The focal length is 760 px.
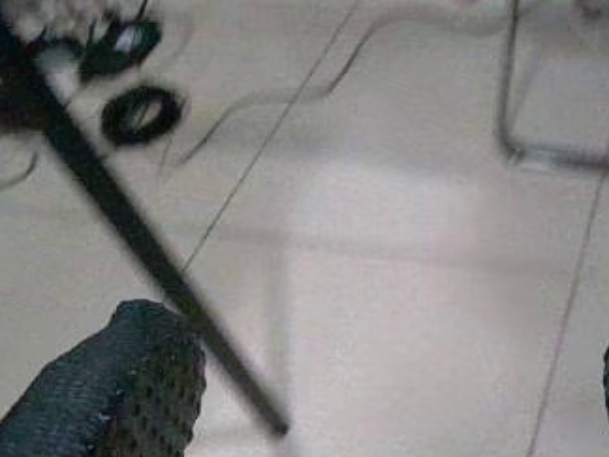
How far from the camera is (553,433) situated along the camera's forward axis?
75.8 centimetres

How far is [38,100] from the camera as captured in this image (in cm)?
52.6

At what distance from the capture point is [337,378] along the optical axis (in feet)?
2.876

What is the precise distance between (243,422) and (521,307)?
0.349 metres

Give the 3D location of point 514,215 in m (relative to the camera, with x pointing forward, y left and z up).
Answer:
(0.973, -0.273, 0.015)

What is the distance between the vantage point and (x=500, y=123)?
103.7 centimetres

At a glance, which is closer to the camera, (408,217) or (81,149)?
(81,149)

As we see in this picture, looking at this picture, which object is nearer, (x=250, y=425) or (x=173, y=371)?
(x=173, y=371)

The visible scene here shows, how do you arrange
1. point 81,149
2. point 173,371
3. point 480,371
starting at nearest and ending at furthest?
point 173,371
point 81,149
point 480,371

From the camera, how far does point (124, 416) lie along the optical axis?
0.074 m

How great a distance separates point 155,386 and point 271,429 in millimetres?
780

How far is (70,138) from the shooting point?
556 mm

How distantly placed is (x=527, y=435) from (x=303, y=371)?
27.0 centimetres

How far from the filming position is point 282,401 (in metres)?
0.877

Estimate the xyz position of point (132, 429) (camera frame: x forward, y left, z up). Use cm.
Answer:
(7.6, 1.7, -2.0)

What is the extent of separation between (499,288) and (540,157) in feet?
0.759

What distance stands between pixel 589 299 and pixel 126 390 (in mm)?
855

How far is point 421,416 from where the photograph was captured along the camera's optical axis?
81.4 cm

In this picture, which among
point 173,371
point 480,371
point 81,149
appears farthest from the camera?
point 480,371

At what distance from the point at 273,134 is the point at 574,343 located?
61.4 cm

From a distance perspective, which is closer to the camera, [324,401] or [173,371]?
[173,371]

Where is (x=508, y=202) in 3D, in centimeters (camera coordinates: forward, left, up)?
(99.2, -27.0, 3.3)

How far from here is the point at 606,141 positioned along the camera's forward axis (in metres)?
1.018
